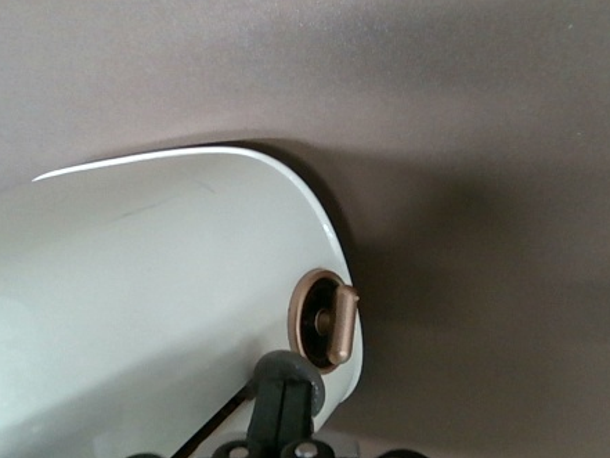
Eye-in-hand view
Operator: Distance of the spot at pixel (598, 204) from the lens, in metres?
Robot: Approx. 0.174 metres
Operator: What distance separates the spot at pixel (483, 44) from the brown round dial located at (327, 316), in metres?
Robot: Approx. 0.110 metres
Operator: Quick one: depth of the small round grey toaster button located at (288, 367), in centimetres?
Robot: Approx. 15.6 centimetres
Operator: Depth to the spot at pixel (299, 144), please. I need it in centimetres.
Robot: Approx. 22.8 centimetres
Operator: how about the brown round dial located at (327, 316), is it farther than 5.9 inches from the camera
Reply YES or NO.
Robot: YES
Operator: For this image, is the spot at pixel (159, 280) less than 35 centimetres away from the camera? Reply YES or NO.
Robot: YES
